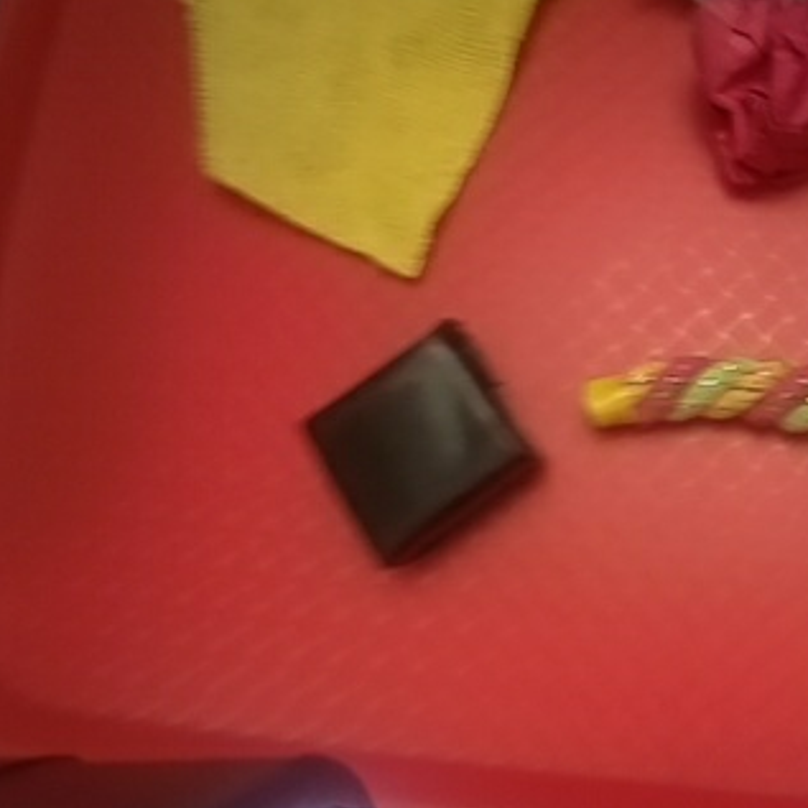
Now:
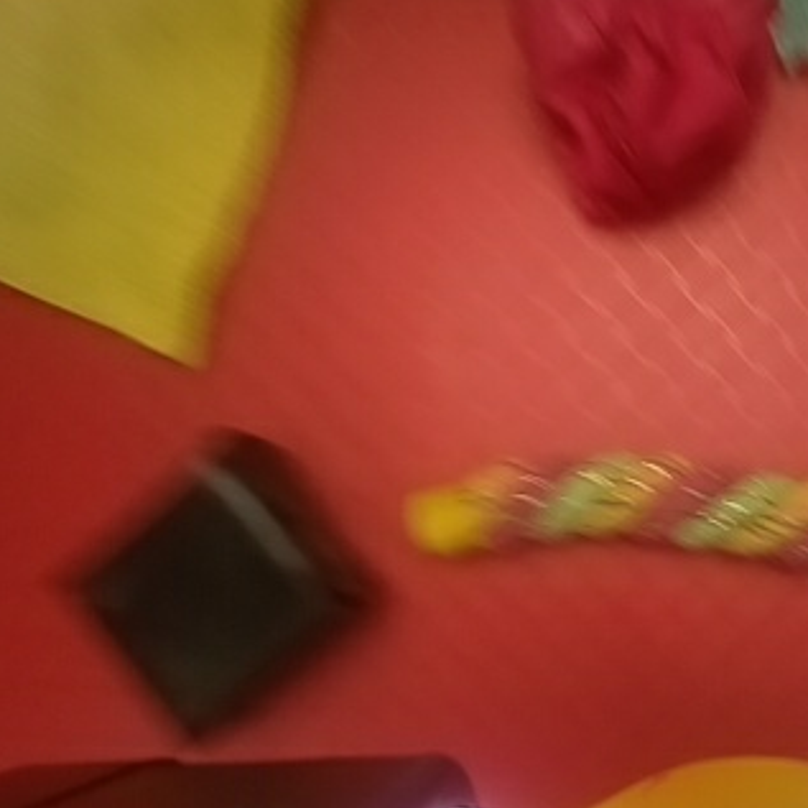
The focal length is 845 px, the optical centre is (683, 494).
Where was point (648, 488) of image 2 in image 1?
[769, 377]
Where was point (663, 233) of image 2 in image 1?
[786, 204]
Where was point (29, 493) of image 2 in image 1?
[280, 374]
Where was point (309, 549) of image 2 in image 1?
[507, 409]
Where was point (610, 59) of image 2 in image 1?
[763, 66]
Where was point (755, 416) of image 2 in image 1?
out of view
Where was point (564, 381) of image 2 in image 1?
[704, 307]
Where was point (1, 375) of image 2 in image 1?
[270, 284]
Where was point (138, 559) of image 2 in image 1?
[378, 406]
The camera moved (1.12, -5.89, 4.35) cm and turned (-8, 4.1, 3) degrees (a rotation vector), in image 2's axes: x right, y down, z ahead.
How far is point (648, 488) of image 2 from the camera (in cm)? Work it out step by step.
In image 1: (769, 377)
Lens distortion: small
With the camera's turn undone = (769, 377) rotated by (8, -4.1, -3) degrees = (700, 251)
Disparity in y = 251 - 488 = -237 px
Pixels from centre = 251 - 494 = -243 px
Depth = (focal length * move down - pixels from centre * move ahead) / disparity = (845 * (-5.89) - (-243) * 4.35) / (-237) = (-4977.05 - (-1057.05)) / (-237) = -3920 / (-237) = 16.5 cm
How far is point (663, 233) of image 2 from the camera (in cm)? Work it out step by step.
In image 1: (786, 204)
Lens distortion: small
With the camera's turn undone = (786, 204) rotated by (8, -4.1, -3) degrees = (710, 63)
Disparity in y = 63 - 233 = -170 px
Pixels from centre = 63 - 494 = -431 px
Depth = (focal length * move down - pixels from centre * move ahead) / disparity = (845 * (-5.89) - (-431) * 4.35) / (-170) = (-4977.05 - (-1874.85)) / (-170) = -3102.2 / (-170) = 18.2 cm
